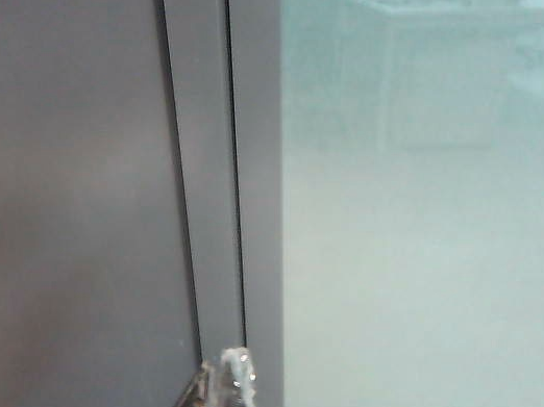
The actual distance between the spot at pixel (307,234) and the spot at pixel (172,32) is close to 15.3 cm.
Of the spot at pixel (266,390) and the spot at pixel (321,170), nearest the camera position is the spot at pixel (321,170).
The spot at pixel (307,234) appears at a camera distance of 31.3 cm.
The range from the camera to the spot at pixel (172,32) is 22.6 cm.
From the spot at pixel (321,170) to the spot at pixel (97,294) it is 16.1 cm.
From where the picture was taken, the spot at pixel (391,136) is about 28.7 cm away.
In camera coordinates, the spot at pixel (97,294) has a depth of 30.0 cm.
Between the spot at pixel (266,390) and the spot at pixel (391,136), the distance is 20.2 cm.
